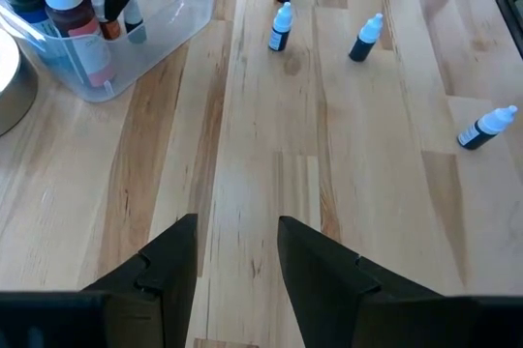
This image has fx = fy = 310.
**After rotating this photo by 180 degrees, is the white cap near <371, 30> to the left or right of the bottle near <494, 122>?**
right

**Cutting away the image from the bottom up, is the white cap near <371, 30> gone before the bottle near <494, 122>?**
no

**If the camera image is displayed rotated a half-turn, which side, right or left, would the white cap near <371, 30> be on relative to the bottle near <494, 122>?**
right

